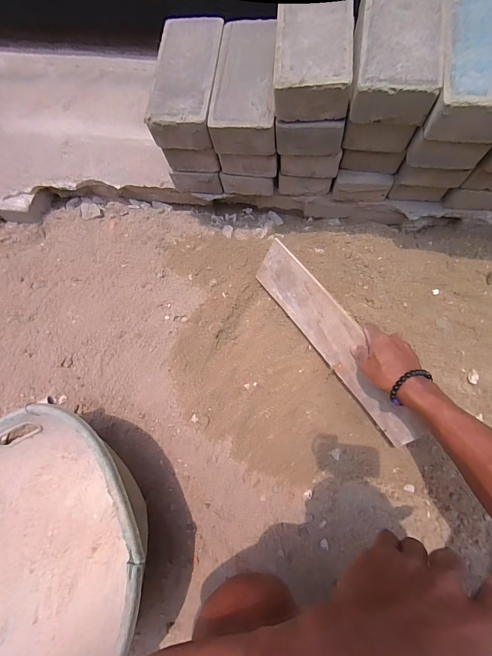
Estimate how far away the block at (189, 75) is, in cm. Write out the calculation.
Edges: (190, 18), (175, 149)
Actual size ≈ 22.5 cm
Apparent size = √((190 − 175)² + (149 − 18)²) = 132 px
Focal length ≈ 320 px
Distance from the camera = focal length × actual size / apparent size = 320 × 22.5 / 132 = 54.5 cm
